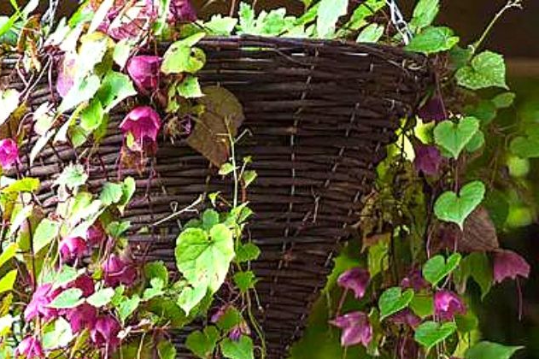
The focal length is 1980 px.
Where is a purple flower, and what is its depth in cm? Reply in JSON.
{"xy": [141, 128], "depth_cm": 156.9}
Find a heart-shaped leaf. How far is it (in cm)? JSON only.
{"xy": [483, 72], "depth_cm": 174.1}
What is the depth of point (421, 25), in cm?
174.6
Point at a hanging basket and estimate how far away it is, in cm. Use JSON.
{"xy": [288, 193], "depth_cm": 166.2}
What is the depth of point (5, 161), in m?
1.652
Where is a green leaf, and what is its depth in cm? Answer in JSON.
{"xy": [205, 256], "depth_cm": 156.9}
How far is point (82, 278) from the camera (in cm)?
160.0
